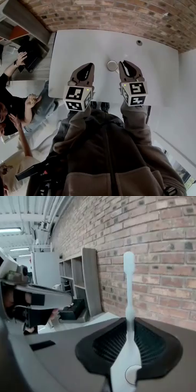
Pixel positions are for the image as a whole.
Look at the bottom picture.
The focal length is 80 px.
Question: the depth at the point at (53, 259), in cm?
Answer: 146.0 cm

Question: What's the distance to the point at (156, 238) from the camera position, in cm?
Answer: 26.9 cm

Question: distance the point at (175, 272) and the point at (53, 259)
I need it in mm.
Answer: 1769 mm

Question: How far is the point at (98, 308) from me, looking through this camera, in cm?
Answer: 82.7 cm

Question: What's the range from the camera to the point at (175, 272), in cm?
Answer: 25.2 cm

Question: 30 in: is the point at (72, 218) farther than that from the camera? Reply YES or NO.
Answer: YES

